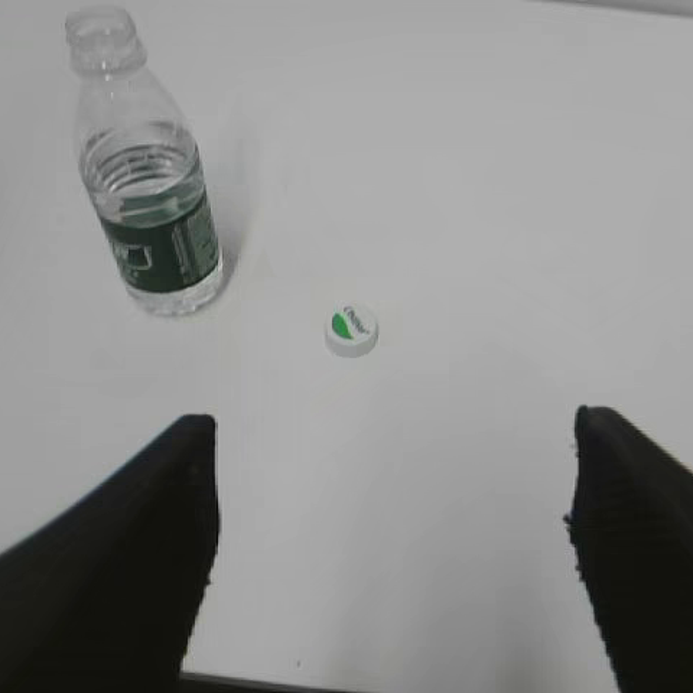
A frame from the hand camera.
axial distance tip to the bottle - 0.255 m
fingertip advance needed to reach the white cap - 0.278 m
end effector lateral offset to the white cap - left: 0.023 m
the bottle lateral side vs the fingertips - left
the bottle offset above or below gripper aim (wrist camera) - up: 0.002 m
